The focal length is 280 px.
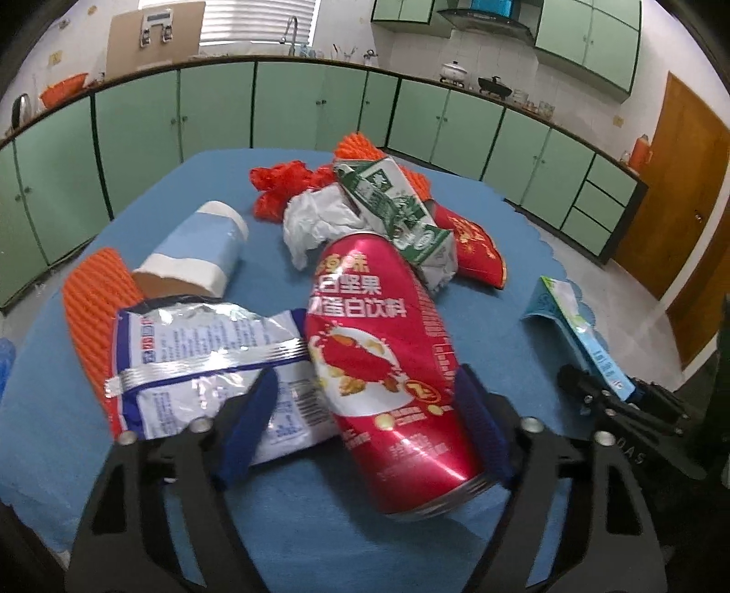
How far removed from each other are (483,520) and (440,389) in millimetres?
81

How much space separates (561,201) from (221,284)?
215.5 centimetres

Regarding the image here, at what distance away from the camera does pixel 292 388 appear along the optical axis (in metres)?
0.12

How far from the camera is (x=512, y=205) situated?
183.9 cm

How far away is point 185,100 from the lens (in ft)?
2.79

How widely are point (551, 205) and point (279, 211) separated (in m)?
2.06

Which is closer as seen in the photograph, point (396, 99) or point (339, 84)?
point (339, 84)

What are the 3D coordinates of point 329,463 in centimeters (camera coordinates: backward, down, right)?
(-11.6, 7.7, -1.8)

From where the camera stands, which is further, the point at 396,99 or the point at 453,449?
the point at 396,99

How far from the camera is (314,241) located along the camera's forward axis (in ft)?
0.65

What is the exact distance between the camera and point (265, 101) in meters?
1.19

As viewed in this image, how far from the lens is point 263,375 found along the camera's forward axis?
0.10 metres

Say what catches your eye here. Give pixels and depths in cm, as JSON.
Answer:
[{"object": "dented red drink can", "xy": [378, 356], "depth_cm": 11.4}, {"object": "blue table cloth", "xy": [319, 524], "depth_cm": 9.3}, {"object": "paper cup", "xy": [200, 251], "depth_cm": 15.0}, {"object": "torn foil wrapper", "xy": [196, 360], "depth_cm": 10.4}]

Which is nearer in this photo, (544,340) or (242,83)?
(544,340)

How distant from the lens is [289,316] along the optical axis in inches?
5.81

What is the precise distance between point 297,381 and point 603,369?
196 mm

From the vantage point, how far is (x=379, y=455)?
0.08 m

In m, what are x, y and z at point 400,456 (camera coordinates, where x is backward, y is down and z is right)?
(-0.081, 0.051, 0.011)
